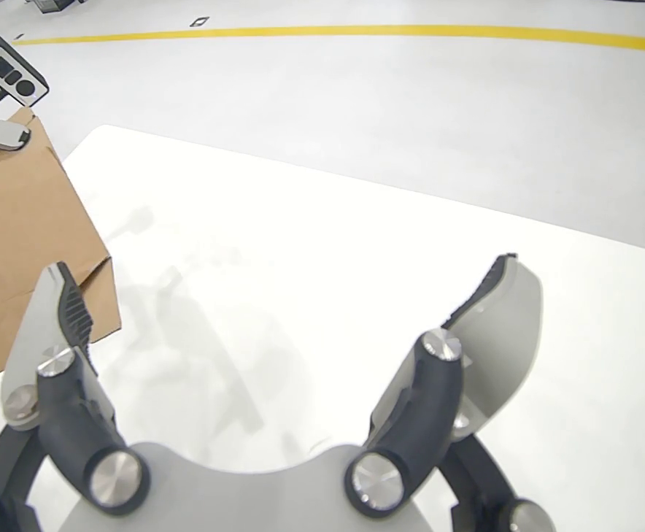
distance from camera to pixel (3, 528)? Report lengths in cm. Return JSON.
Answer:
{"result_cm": 5.5}
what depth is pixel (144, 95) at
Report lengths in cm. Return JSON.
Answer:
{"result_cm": 179.1}
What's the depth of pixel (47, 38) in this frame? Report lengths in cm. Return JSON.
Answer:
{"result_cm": 251.2}
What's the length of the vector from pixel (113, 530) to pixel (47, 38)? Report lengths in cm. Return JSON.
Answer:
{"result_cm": 403.8}
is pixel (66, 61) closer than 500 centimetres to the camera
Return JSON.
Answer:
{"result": true}
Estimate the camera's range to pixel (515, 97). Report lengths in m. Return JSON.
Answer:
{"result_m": 1.334}
